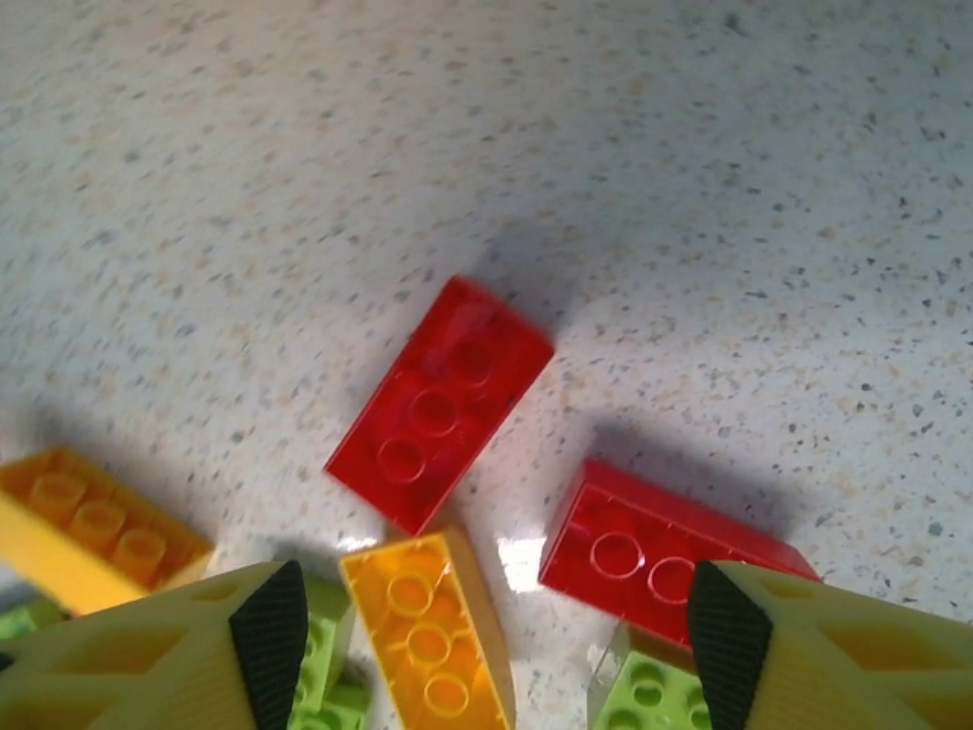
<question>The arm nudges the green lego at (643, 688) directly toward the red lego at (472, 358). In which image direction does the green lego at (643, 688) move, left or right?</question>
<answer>left</answer>
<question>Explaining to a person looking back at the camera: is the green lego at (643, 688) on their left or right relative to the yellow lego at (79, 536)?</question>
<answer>left</answer>
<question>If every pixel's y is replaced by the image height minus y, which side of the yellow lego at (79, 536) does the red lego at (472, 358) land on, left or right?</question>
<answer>right</answer>
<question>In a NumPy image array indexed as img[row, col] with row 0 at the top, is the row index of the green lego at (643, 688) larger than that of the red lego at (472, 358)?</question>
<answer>yes</answer>
